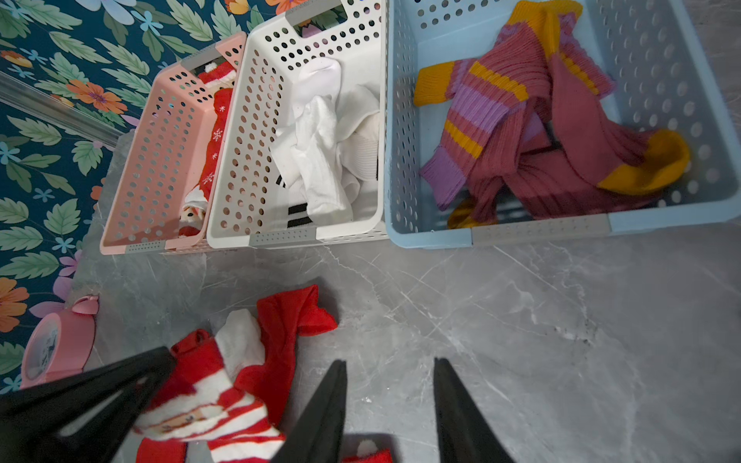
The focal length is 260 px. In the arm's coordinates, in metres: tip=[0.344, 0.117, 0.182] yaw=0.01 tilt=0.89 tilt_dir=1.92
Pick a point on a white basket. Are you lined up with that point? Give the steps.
White basket: pixel (248, 220)
Where the gripper would land, going straight down: (453, 346)
Gap right in the picture ≈ -0.241 m
Gap up in the picture ≈ 0.135 m
Picture right, in the arm's axes = (cos(yaw), sin(yaw)) = (cos(0.01), sin(0.01)) = (1.000, 0.010)
Picture up, in the arm's axes = (-sin(yaw), cos(yaw)) = (-0.010, 1.000)
Move = gap right * picture right + gap up * picture up = -0.241 * (1.000, 0.010) + 0.135 * (-0.010, 1.000) = (-0.242, 0.133) m
Target = tip + move = (0.344, 0.117) + (-0.242, 0.133) = (0.102, 0.250) m
Length of the move = sqrt((-0.242)^2 + 0.133^2) = 0.276 m
Lined up (within 0.02 m)? 0.276 >= 0.02, so no
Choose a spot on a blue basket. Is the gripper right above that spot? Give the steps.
Blue basket: pixel (636, 36)
Where the gripper would land, going straight down: (453, 346)
Gap right in the picture ≈ 0.176 m
Gap up in the picture ≈ 0.228 m
Picture right, in the arm's axes = (cos(yaw), sin(yaw)) = (cos(0.01), sin(0.01)) = (1.000, 0.010)
Picture up, in the arm's axes = (-sin(yaw), cos(yaw)) = (-0.010, 1.000)
Move = gap right * picture right + gap up * picture up = 0.176 * (1.000, 0.010) + 0.228 * (-0.010, 1.000) = (0.174, 0.230) m
Target = tip + move = (0.344, 0.117) + (0.174, 0.230) = (0.518, 0.347) m
Length of the move = sqrt(0.174^2 + 0.230^2) = 0.288 m
Lined up (within 0.02 m)? 0.288 >= 0.02, so no
